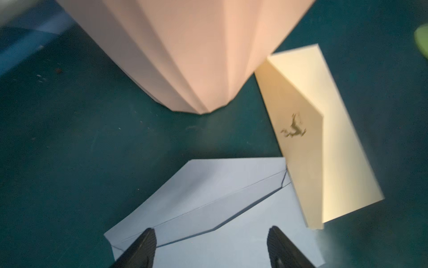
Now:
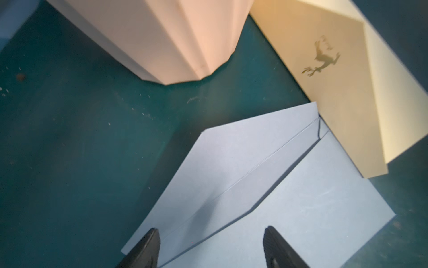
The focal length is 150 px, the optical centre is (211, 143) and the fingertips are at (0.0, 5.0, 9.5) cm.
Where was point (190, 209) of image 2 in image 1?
[166, 216]
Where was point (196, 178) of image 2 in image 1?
[176, 193]
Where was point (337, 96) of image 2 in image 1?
[301, 158]
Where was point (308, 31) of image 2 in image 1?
[291, 103]
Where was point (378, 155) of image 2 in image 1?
[319, 214]
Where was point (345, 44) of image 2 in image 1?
[310, 125]
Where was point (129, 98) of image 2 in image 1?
[141, 113]
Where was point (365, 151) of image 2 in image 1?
[312, 207]
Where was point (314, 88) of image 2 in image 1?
[286, 146]
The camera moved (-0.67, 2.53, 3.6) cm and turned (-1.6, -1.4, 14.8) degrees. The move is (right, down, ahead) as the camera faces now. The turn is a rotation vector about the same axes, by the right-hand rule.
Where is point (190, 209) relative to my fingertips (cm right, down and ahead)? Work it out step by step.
Same point in image 1: (166, 216)
Lens distortion: small, but non-square pixels can throw off triangulation
Depth ≈ 13.6 cm
Right of the camera ≈ -1.9 cm
Down from the camera ≈ 5.6 cm
From the fingertips = (right, down, depth) − fingertips = (-1.9, 5.6, 13.6) − (0.0, 5.0, 9.5) = (-1.9, 0.6, 4.1) cm
Between the fingers? no
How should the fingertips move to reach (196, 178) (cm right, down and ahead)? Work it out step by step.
Same point in image 1: (176, 193)
Lens distortion: small, but non-square pixels can throw off triangulation
Depth ≈ 13.9 cm
Right of the camera = (x − centre x) × depth / focal length = (196 − 211) × 13.9 / 150 = -1.4 cm
Down from the camera = (y − centre y) × depth / focal length = (178 − 143) × 13.9 / 150 = 3.2 cm
From the fingertips = (right, down, depth) − fingertips = (-1.4, 3.2, 13.9) − (0.0, 5.0, 9.5) = (-1.4, -1.8, 4.4) cm
Between the fingers? no
